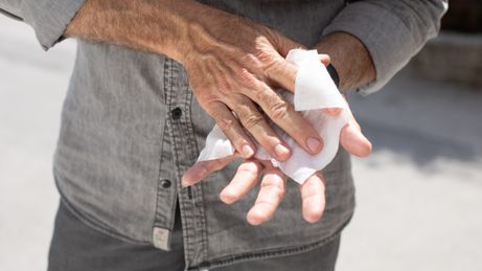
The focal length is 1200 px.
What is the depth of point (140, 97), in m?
1.419
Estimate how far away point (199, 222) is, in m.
1.448
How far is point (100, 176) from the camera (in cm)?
147.7
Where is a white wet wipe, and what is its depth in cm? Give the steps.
Pixel: (311, 109)
Edge pixels: (199, 160), (336, 87)
Size in pixels = √((336 - 199)² + (160 - 87)²) = 155 px
Physical size ≈ 16.3 cm
Distance from the camera = focal length · physical size / size in pixels = 1200 · 16.3 / 155 = 126.2 cm
